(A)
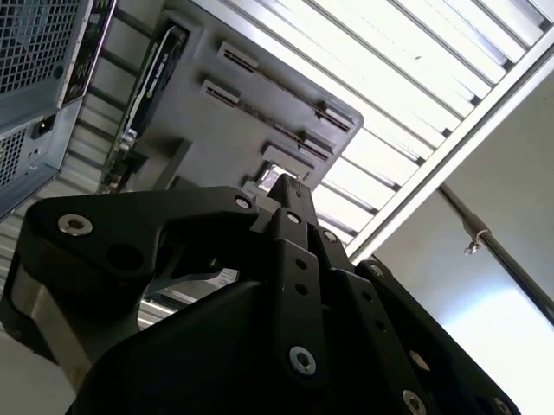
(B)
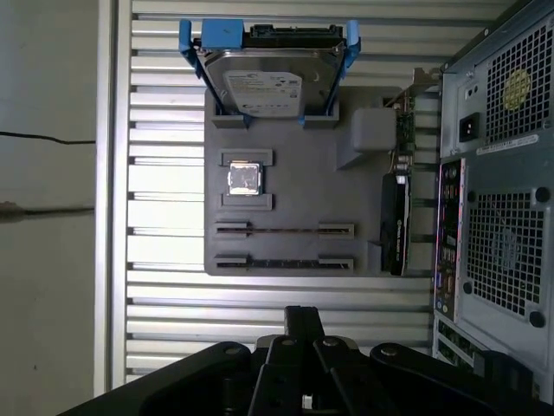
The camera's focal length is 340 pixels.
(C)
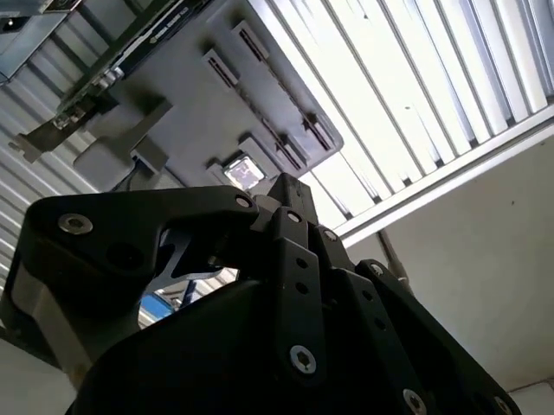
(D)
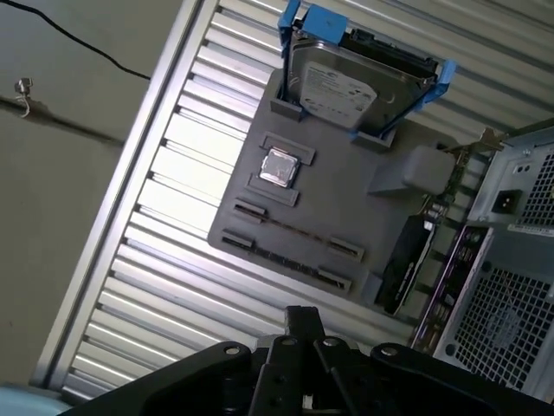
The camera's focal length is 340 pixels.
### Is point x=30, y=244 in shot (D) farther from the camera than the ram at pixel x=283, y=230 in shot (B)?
yep

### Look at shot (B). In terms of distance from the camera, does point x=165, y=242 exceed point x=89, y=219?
nope

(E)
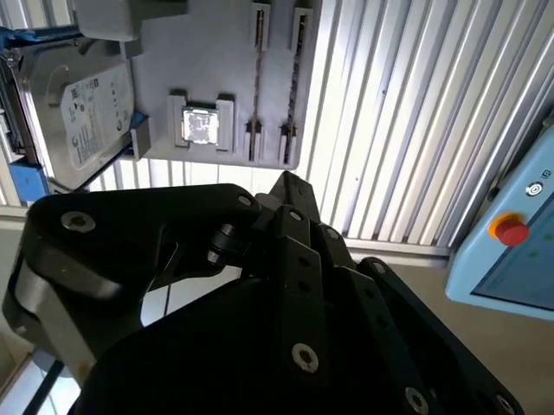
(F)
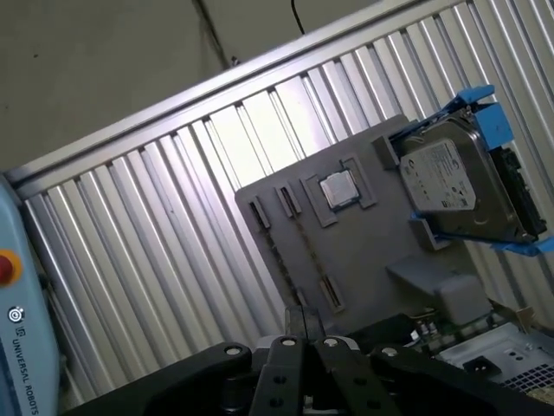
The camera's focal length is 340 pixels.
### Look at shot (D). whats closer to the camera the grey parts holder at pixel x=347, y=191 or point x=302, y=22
point x=302, y=22

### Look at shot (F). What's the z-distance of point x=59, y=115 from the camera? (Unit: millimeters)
1133 mm

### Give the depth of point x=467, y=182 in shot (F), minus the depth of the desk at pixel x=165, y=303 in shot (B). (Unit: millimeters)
-131 mm

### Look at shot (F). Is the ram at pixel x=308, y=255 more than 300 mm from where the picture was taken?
yep

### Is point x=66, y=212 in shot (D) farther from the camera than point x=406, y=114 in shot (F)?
yep

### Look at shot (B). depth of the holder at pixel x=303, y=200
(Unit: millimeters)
369 mm

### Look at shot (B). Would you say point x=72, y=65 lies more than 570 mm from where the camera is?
yep

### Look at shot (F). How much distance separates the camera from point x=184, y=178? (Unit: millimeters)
378 mm

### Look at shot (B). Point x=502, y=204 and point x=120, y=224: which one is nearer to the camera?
point x=502, y=204

